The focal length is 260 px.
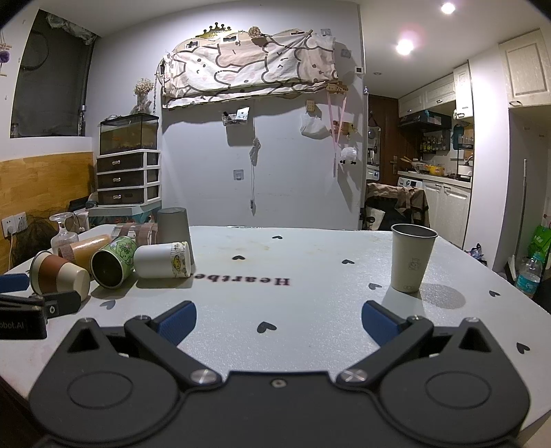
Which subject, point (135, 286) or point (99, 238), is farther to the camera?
point (99, 238)

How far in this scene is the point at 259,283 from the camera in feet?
1.48

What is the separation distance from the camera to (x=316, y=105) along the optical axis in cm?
122.9

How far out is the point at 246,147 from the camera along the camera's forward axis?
1323 millimetres

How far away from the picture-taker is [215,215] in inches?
56.27

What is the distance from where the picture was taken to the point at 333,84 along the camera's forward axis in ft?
3.80

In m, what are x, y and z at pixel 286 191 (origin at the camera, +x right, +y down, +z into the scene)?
(0.026, -0.260, 1.385)

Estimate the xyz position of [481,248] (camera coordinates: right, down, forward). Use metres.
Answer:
(1.535, 0.075, 1.529)

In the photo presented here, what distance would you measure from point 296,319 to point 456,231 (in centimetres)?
218.6

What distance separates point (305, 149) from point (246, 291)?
1073 millimetres

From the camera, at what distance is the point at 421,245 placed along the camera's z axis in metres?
0.37

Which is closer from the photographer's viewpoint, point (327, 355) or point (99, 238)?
point (327, 355)

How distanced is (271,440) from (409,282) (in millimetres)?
427

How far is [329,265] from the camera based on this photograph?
0.53 metres

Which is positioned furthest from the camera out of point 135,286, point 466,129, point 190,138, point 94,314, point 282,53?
point 466,129

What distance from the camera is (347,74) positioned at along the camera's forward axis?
3.804 ft

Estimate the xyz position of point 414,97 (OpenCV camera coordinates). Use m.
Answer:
(1.680, -1.782, 2.558)

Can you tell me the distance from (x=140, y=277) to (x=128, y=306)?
0.11m

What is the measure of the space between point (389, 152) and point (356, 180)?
2.43 metres

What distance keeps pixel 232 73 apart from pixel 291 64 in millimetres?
323

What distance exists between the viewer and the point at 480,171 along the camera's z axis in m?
1.51

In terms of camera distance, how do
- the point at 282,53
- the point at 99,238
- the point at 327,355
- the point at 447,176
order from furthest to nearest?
the point at 447,176 → the point at 282,53 → the point at 99,238 → the point at 327,355
